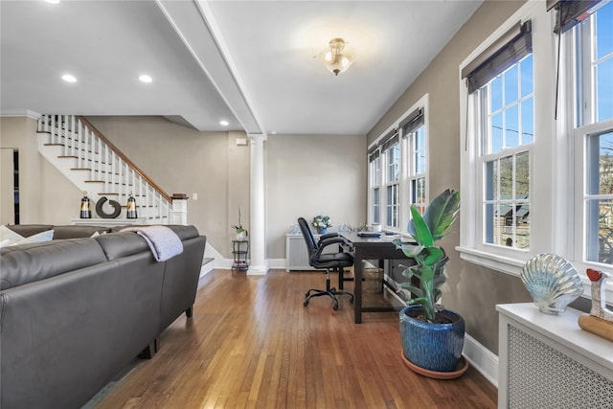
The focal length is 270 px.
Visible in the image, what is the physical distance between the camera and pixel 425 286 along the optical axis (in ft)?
6.07

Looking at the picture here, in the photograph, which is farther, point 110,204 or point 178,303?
point 110,204

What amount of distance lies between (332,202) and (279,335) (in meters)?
3.08

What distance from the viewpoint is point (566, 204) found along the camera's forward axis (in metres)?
1.32

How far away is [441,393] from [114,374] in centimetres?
186

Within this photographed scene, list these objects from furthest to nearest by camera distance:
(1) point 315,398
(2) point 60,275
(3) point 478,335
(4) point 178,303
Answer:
(4) point 178,303 → (3) point 478,335 → (1) point 315,398 → (2) point 60,275

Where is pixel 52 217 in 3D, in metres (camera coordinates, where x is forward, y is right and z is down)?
(4.62, -4.30, 0.23)

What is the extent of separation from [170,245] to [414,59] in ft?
8.56

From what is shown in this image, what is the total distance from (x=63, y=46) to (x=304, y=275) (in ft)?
13.0

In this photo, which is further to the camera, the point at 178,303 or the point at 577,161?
the point at 178,303

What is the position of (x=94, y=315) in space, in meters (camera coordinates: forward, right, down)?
(1.27, -0.99, 0.52)

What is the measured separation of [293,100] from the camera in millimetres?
3482

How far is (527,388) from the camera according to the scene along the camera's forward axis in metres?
1.08

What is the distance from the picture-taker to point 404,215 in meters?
3.32

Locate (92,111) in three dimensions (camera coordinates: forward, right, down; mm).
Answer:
(4168, -3266, -1417)

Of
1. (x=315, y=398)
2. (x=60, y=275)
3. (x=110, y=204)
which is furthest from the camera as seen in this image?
(x=110, y=204)

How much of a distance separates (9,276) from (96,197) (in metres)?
4.40

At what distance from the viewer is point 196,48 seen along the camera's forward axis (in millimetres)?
2170

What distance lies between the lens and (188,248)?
233 cm

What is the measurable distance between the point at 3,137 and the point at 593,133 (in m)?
6.80

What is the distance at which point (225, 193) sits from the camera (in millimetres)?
5098

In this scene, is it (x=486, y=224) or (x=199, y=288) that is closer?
(x=486, y=224)

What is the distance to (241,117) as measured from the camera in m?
3.80
